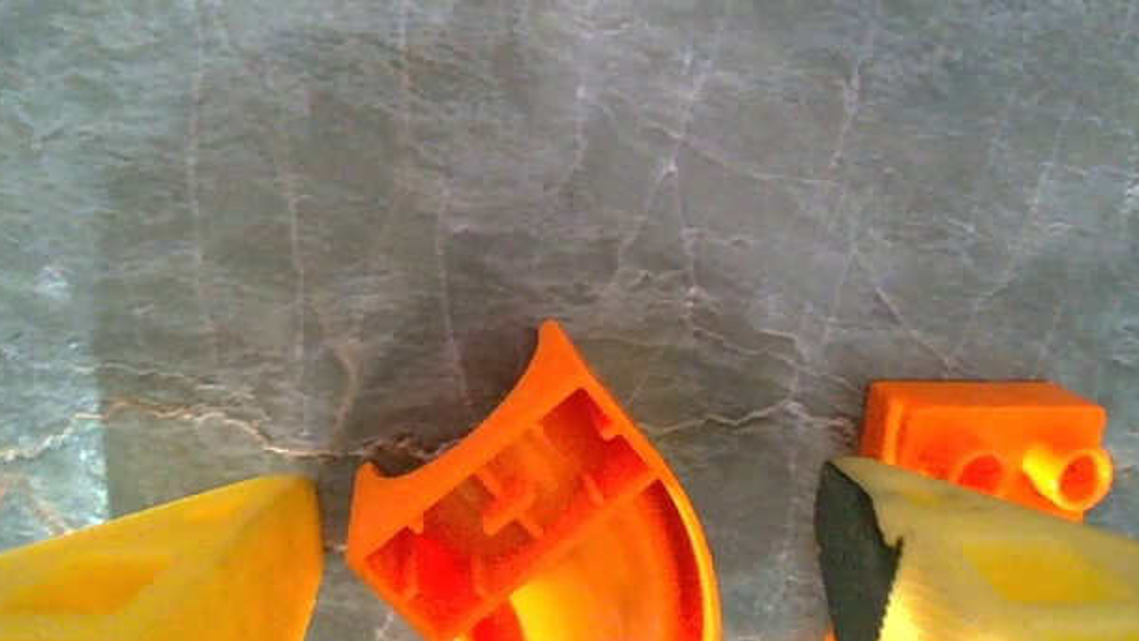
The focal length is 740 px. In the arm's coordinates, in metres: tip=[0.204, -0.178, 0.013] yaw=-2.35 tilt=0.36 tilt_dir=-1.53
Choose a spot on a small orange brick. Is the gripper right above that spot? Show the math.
Small orange brick: at (986, 439)
Going straight down, the gripper lands at: (573, 499)
Error right in the image ≈ 0.055 m
Error up in the image ≈ 0.004 m
Image right, in the arm's axes = (cos(yaw), sin(yaw)) = (cos(-2.35), sin(-2.35)) = (-0.703, -0.711)
Image up, in the arm's axes = (-sin(yaw), cos(yaw)) = (0.711, -0.703)
Move = error right · image right + error up · image up = 0.055 · (-0.703, -0.711) + 0.004 · (0.711, -0.703) = (-0.036, -0.042) m
Goal = tip + move = (0.204, -0.178) + (-0.036, -0.042) = (0.168, -0.220) m
Length of the move = √((-0.036)² + (-0.042)²) = 0.055 m
Lined up (within 0.02 m)? 0.055 ≥ 0.02, so no
